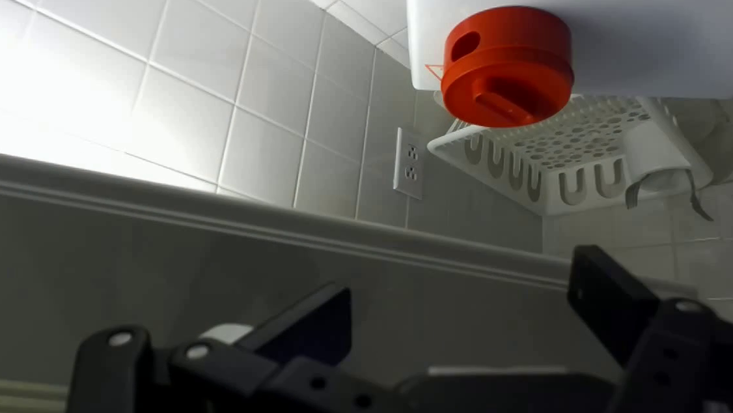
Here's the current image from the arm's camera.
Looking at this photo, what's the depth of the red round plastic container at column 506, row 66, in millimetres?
about 412 millimetres
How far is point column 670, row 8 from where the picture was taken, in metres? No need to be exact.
about 0.41 metres
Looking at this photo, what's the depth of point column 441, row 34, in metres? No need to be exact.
about 0.47 metres
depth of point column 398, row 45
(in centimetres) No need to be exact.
about 80 centimetres
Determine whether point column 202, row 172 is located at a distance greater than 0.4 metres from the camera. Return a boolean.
true
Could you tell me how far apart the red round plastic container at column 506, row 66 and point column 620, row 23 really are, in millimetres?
about 113 millimetres
